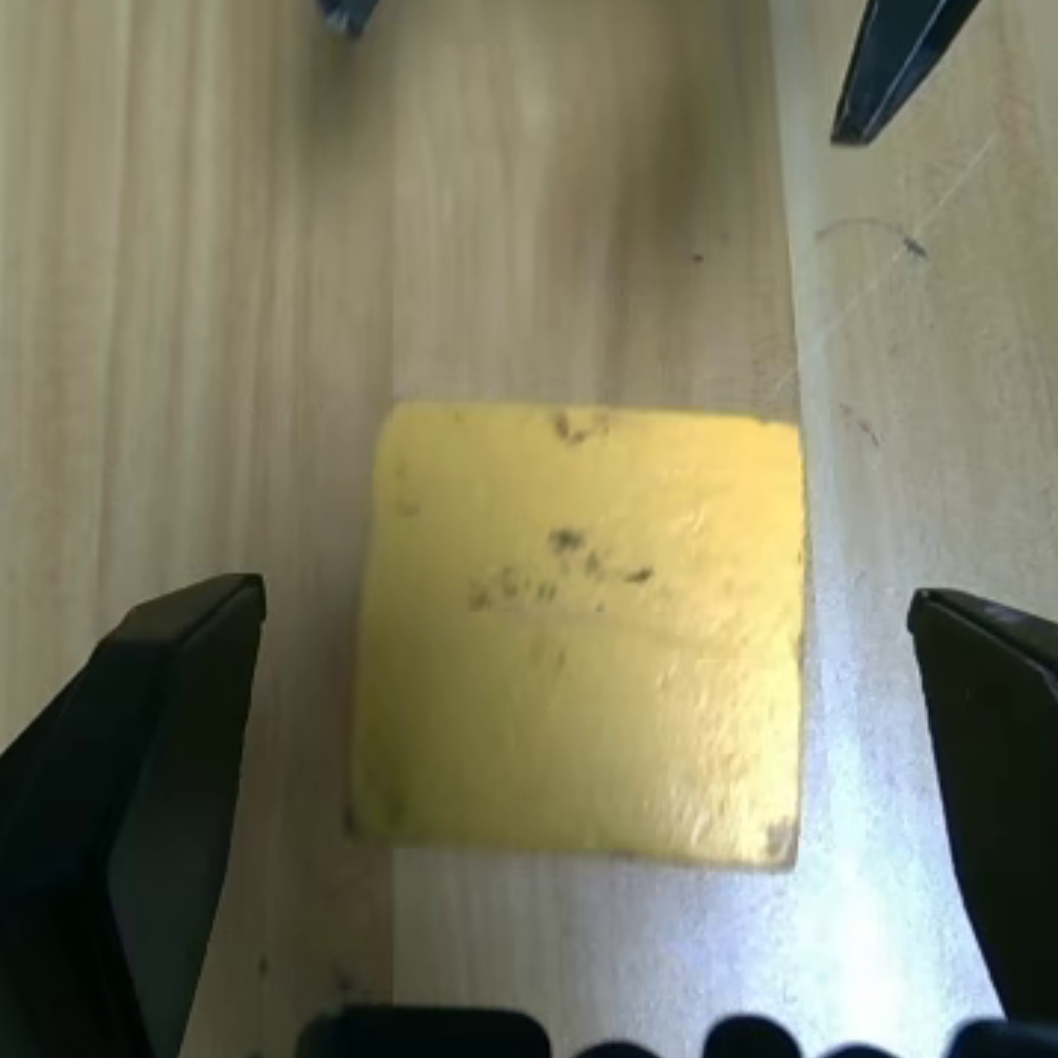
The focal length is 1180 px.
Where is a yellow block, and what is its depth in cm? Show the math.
Location: (592, 630)
Edges: (571, 852), (593, 407)
Span in the image = sqrt((593 - 571)**2 + (852 - 407)**2) = 446 px
True span ~ 4.0 cm
Depth = focal length * true span / span in the image = 1180 * 4.0 / 446 = 10.6 cm
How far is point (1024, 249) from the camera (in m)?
0.238
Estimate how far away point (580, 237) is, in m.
0.242
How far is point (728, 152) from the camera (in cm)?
24.5
